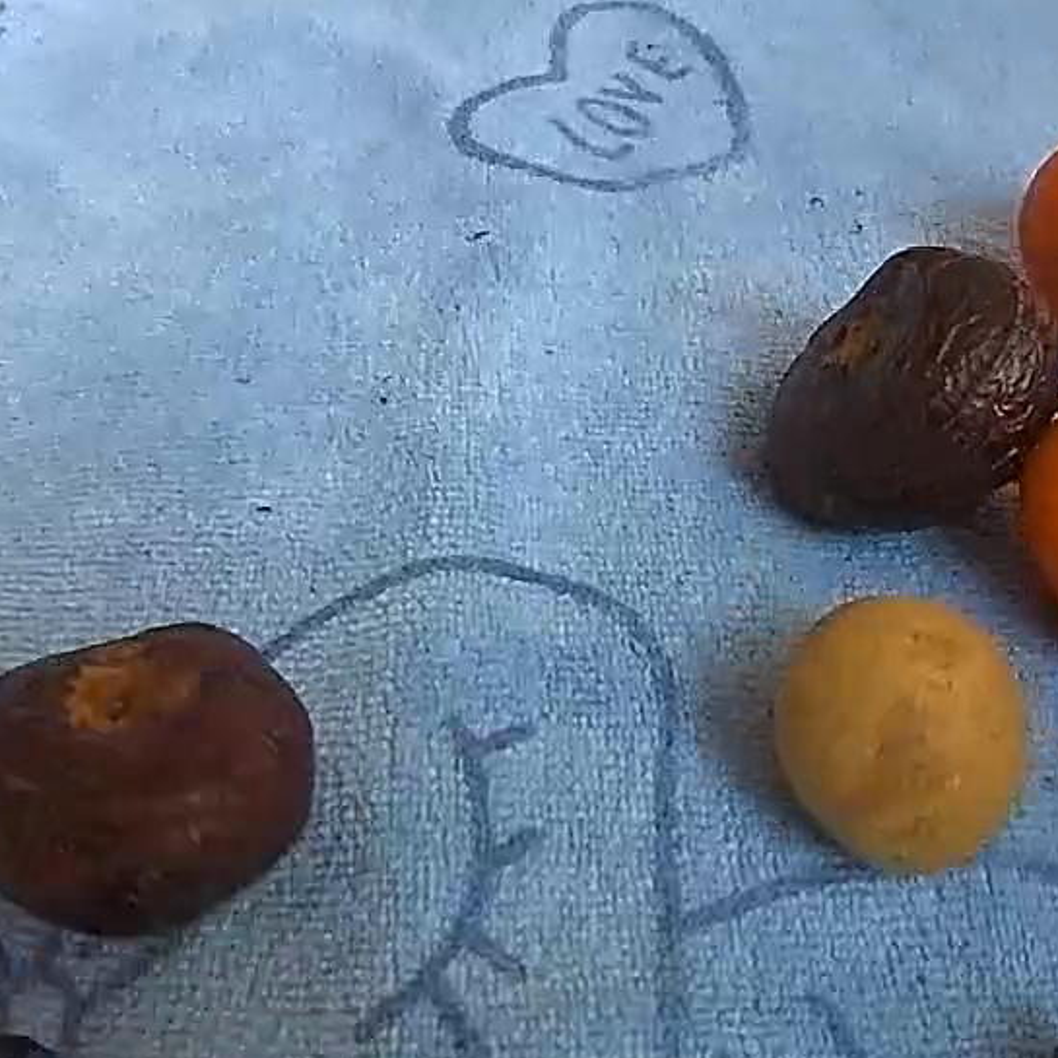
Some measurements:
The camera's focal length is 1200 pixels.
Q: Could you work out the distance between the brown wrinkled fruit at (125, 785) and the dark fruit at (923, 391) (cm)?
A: 9.8
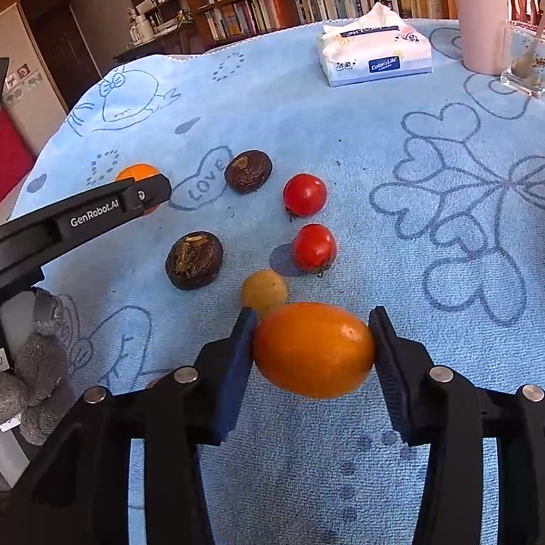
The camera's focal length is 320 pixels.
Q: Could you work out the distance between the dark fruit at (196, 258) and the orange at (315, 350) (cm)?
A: 11.8
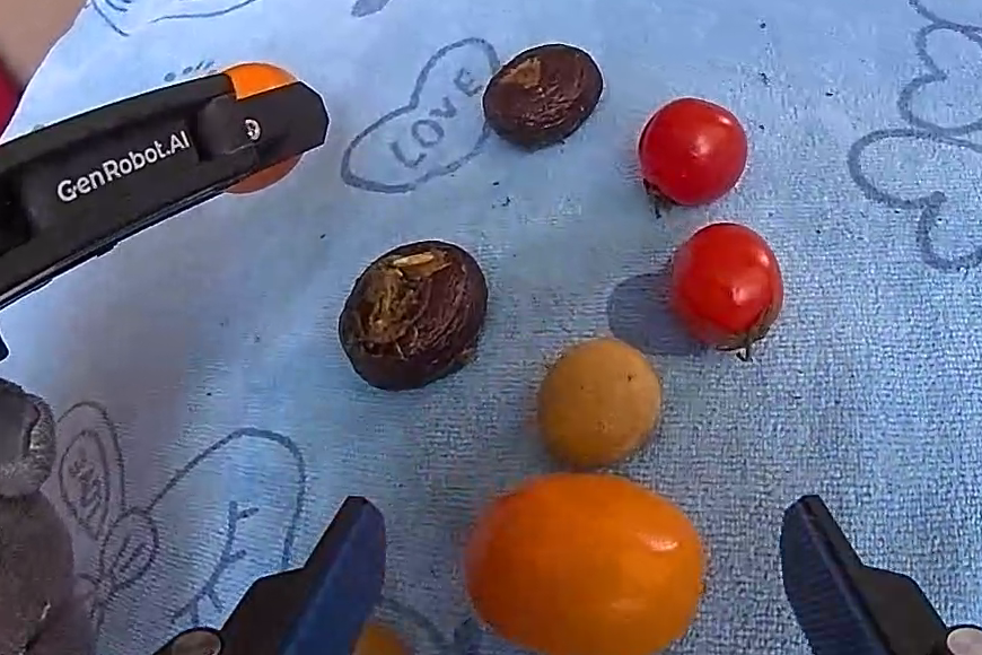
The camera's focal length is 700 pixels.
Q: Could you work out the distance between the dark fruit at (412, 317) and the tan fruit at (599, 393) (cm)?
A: 5.4
